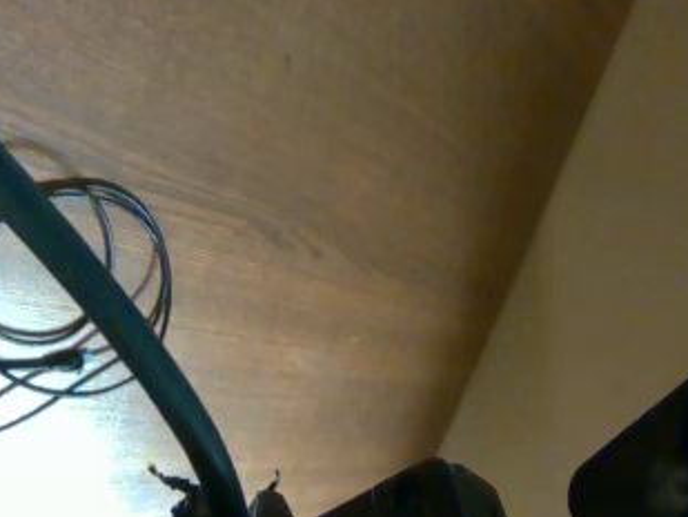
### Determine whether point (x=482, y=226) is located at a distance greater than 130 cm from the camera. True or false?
false

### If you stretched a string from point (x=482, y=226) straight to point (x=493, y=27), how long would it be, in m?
0.20 m

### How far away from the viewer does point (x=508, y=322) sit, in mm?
874 mm

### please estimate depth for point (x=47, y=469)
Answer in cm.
43 cm

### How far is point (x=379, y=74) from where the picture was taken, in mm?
553 mm

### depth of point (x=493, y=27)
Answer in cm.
65 cm

